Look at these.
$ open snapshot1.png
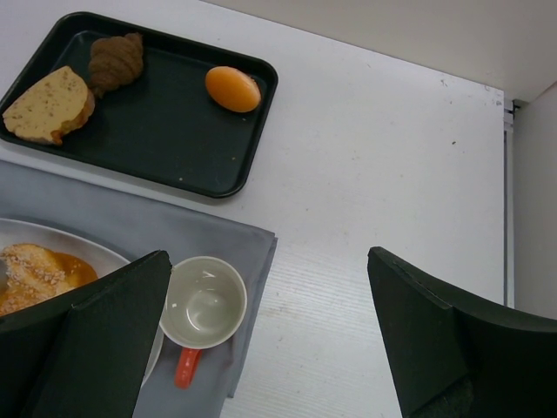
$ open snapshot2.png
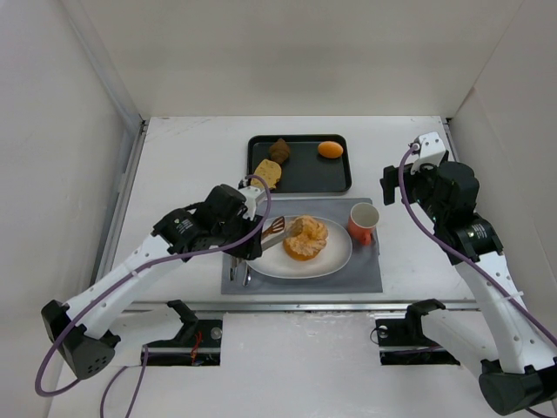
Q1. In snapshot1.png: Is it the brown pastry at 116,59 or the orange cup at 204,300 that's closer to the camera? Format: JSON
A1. {"result": "orange cup"}

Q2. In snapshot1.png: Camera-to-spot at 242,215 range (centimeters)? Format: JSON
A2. {"result_cm": 44.9}

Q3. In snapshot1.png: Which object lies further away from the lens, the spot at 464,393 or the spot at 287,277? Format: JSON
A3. {"result": "spot at 287,277"}

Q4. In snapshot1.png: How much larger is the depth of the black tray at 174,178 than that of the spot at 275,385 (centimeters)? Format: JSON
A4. {"result_cm": 7.7}

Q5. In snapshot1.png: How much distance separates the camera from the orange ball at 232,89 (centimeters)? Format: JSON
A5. {"result_cm": 47.1}

